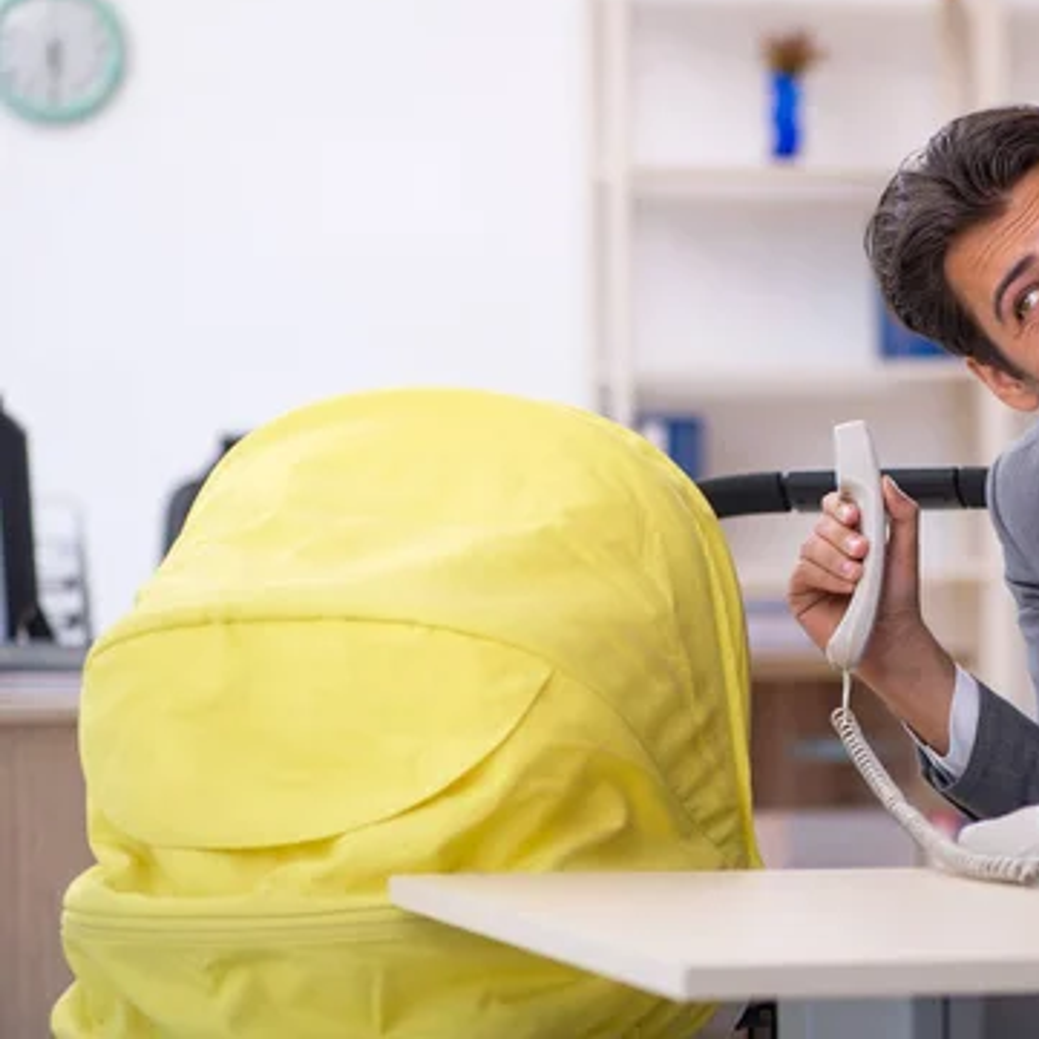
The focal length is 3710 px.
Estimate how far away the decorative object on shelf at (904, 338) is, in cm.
797.2
